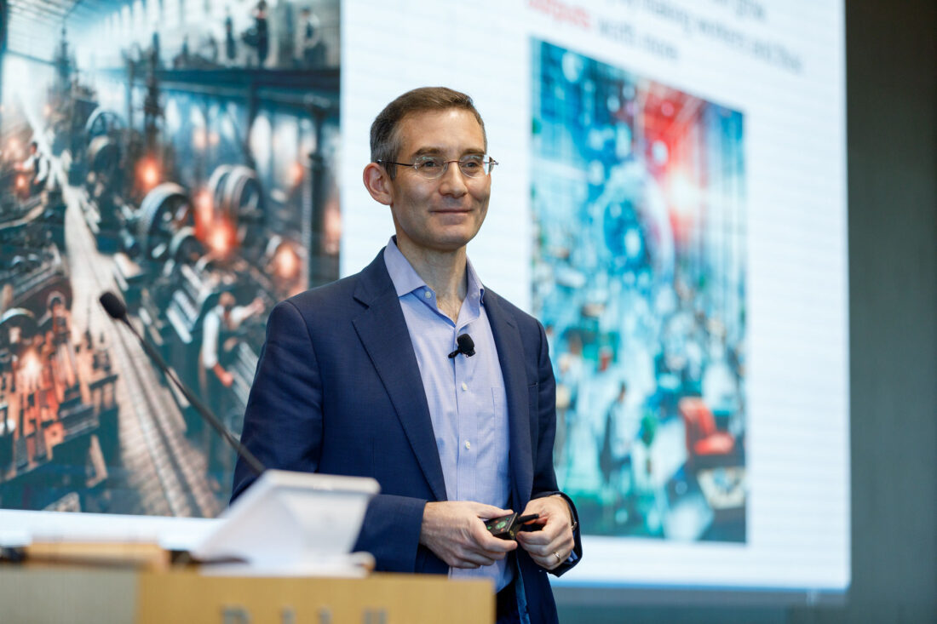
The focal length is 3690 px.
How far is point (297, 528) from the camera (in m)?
4.34
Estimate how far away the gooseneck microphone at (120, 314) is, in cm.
460.6
